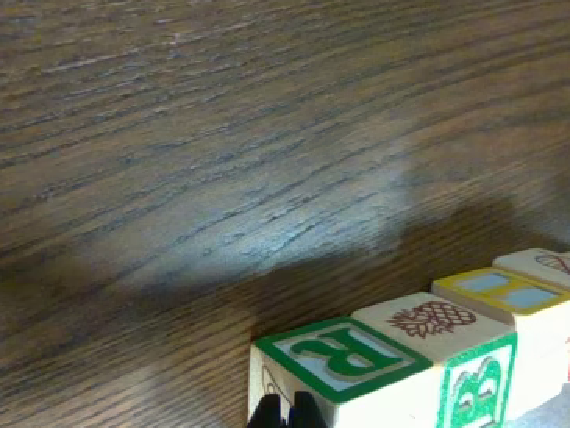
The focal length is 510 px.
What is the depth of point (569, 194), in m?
0.185
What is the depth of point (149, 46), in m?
0.089
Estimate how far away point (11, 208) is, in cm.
8.3
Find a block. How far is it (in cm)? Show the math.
Location: (531, 306)
Opposite edges: (489, 267), (560, 388)
Span in pixels = √((560 - 489)² + (388 - 267)²) = 140 px
Real span ≈ 3.9 cm
Depth = focal length × real span / span in pixels = 510 × 3.9 / 140 = 14.2 cm
